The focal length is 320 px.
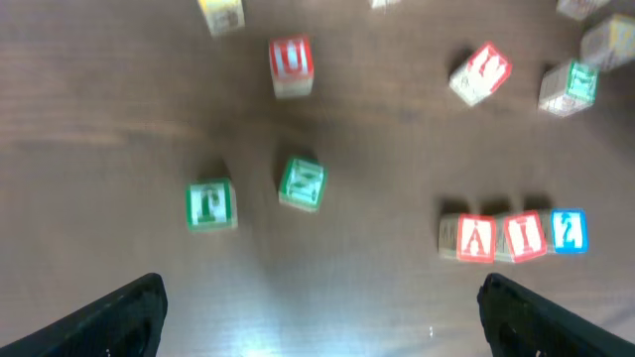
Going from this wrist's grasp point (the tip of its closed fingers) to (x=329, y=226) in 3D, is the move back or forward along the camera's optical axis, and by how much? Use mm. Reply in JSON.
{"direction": "forward", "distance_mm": 162}

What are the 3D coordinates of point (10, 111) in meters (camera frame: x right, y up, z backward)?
(-0.234, 0.051, -0.241)

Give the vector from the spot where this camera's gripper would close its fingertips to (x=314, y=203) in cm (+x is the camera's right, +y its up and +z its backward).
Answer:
(-0.3, 1.6, -13.2)

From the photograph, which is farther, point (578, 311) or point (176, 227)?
point (578, 311)

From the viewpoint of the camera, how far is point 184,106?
25.7 centimetres

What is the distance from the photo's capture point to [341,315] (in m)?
0.248

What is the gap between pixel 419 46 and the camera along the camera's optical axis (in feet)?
0.956

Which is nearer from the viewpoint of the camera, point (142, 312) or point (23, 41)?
point (142, 312)

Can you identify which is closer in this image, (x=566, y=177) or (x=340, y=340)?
(x=340, y=340)

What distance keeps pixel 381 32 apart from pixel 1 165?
1.046 feet

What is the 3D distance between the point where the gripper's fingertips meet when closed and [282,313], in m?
0.165

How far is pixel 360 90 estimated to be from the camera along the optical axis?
0.911 feet

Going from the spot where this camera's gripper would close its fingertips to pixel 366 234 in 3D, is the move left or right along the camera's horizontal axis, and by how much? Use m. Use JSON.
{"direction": "right", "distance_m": 0.038}

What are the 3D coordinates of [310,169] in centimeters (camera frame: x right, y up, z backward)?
(-0.7, 0.7, -23.1)

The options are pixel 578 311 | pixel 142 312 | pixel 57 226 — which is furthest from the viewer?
pixel 578 311

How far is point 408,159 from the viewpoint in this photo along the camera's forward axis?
27.4 cm

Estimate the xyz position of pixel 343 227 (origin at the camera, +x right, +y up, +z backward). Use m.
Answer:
(0.019, -0.039, -0.258)

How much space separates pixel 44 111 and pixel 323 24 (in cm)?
23.4

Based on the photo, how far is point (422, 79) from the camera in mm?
287

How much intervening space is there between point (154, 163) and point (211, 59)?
0.097 metres

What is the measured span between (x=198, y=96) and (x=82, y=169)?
0.335 feet

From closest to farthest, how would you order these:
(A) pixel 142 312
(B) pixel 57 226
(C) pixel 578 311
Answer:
(A) pixel 142 312 → (B) pixel 57 226 → (C) pixel 578 311

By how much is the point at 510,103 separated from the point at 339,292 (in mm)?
228

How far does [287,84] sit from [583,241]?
0.261 m

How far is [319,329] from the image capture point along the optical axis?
24.4 centimetres

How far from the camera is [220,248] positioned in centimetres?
24.4

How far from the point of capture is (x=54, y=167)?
0.784 feet
